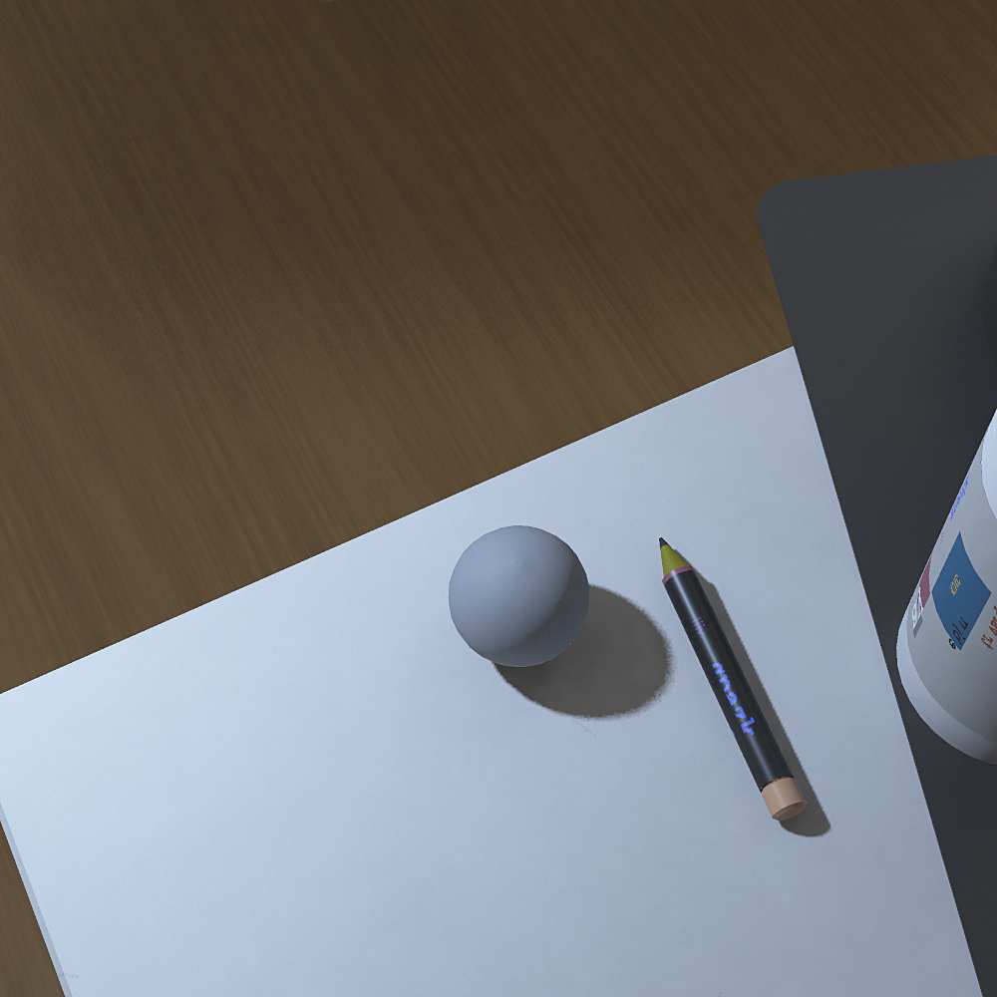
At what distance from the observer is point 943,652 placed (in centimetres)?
44.3

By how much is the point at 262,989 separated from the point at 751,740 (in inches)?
5.78

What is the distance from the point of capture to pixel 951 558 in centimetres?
42.2

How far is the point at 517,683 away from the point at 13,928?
2.763 ft

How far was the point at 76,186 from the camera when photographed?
1.546m

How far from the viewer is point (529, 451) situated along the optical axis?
1.398m

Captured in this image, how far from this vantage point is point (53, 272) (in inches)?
58.93

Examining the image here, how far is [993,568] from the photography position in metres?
0.399

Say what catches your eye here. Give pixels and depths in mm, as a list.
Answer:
- pen (731,687): 470 mm

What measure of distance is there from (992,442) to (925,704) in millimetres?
108

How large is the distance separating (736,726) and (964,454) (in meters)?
0.120

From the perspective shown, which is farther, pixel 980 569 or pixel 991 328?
pixel 991 328

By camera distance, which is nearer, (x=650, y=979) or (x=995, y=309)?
(x=650, y=979)

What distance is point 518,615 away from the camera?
0.455 metres

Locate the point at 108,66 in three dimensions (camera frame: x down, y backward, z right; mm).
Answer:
(-416, -1620, -376)

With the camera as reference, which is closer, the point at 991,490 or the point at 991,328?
the point at 991,490

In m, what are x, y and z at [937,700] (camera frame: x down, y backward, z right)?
(0.055, -0.460, 0.120)

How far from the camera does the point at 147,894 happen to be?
453mm
